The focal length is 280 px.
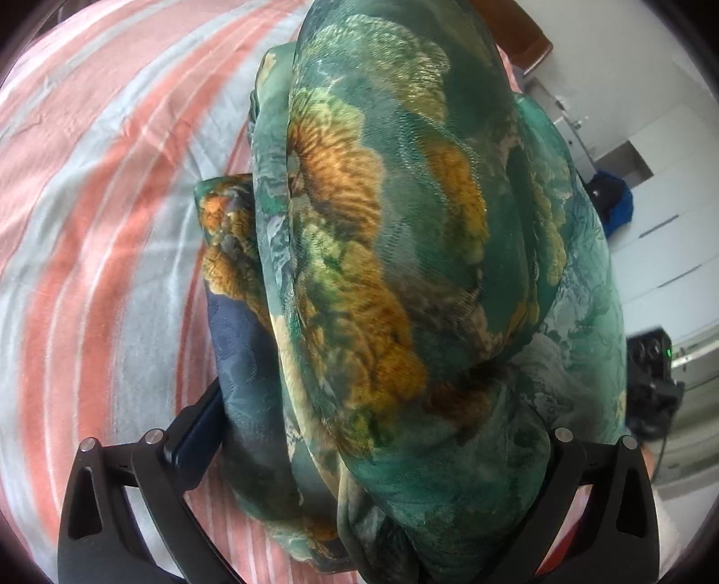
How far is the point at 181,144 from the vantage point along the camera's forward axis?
0.308ft

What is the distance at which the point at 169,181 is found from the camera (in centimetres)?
8.9

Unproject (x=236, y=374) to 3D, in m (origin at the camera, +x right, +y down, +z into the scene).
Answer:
(-0.034, 0.021, 0.072)

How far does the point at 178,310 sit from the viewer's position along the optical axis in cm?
8.4

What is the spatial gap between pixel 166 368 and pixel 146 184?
0.239 ft

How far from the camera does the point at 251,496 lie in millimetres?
65

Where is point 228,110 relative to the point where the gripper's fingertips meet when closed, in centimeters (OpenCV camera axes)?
(-6.9, -13.7, -1.8)

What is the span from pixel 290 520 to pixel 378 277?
0.258 feet

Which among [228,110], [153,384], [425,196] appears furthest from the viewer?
[228,110]

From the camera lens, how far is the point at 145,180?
81mm

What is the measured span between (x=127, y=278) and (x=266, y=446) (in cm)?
7.4

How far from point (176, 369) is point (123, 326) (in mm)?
24

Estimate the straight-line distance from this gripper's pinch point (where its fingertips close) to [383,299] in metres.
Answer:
0.087

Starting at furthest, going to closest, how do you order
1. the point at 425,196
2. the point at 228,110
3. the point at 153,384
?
the point at 228,110 > the point at 153,384 > the point at 425,196

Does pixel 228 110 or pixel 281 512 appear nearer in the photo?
pixel 281 512

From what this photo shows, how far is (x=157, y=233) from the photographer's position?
0.271ft

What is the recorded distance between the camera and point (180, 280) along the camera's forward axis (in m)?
0.086

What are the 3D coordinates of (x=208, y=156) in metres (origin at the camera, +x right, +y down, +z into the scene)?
(-0.068, -0.065, 0.102)

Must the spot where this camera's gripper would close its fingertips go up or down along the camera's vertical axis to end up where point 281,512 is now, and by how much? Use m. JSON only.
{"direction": "down", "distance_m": 0.031}

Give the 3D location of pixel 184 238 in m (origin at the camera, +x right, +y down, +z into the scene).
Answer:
(-0.066, -0.023, 0.090)

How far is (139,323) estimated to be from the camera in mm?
73

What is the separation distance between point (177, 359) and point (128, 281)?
33 millimetres

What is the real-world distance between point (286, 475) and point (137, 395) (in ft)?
0.183

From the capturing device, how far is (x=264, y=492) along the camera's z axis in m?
0.066

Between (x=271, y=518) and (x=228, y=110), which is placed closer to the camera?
(x=271, y=518)

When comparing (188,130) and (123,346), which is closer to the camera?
(123,346)
